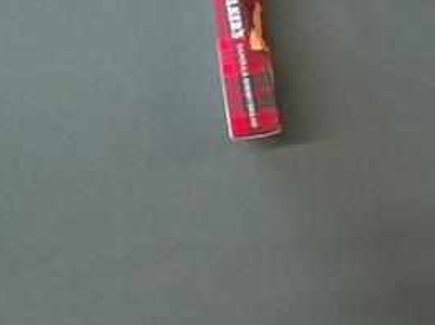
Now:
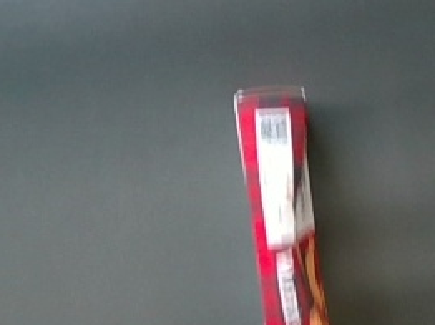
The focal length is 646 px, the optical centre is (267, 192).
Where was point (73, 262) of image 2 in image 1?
[73, 29]
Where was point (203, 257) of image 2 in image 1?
[175, 23]
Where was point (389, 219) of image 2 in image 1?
out of view
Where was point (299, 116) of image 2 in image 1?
out of view
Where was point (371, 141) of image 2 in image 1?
out of view
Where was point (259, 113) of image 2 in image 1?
out of view
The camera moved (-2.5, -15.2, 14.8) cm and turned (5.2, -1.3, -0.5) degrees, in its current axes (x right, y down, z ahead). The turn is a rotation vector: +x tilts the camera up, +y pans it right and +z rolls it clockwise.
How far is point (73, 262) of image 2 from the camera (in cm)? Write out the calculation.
Match in image 1: (73, 29)
Lens distortion: small
Without the rotation = (73, 29) rotated by (-5.2, 1.3, 0.5) degrees = (93, 89)
Shift in y = 89 - 262 = -173 px
Pixels from centre = 89 - 192 = -103 px
Depth = (focal length × move down - pixels from centre × move ahead) / shift = (646 × (-15.2) - (-103) × 14.8) / (-173) = (-9819.2 - (-1524.4)) / (-173) = -8294.8 / (-173) = 47.9 cm
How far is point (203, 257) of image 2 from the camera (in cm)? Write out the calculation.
Match in image 1: (175, 23)
Lens distortion: small
Without the rotation = (175, 23) rotated by (-5.2, 1.3, 0.5) degrees = (193, 84)
Shift in y = 84 - 257 = -173 px
Pixels from centre = 84 - 192 = -108 px
Depth = (focal length × move down - pixels from centre × move ahead) / shift = (646 × (-15.2) - (-108) × 14.8) / (-173) = (-9819.2 - (-1598.4)) / (-173) = -8220.8 / (-173) = 47.5 cm
